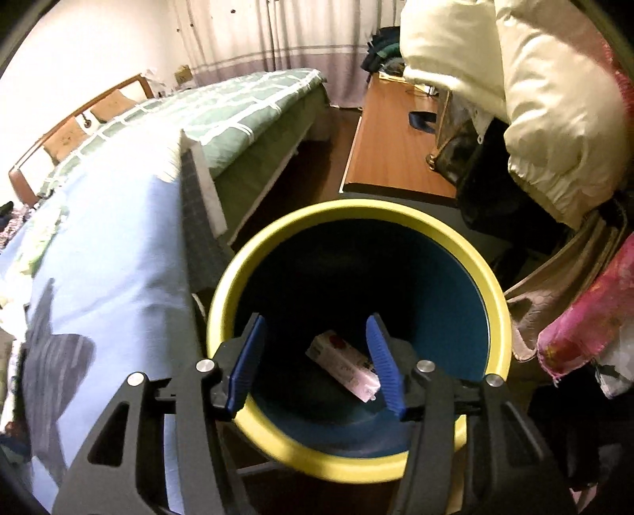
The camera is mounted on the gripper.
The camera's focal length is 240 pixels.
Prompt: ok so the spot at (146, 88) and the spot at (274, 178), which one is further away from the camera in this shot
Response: The spot at (146, 88)

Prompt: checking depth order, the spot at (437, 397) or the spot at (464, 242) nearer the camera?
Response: The spot at (437, 397)

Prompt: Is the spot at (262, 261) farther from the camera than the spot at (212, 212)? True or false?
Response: False

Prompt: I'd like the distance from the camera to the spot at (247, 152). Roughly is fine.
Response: Approximately 84cm

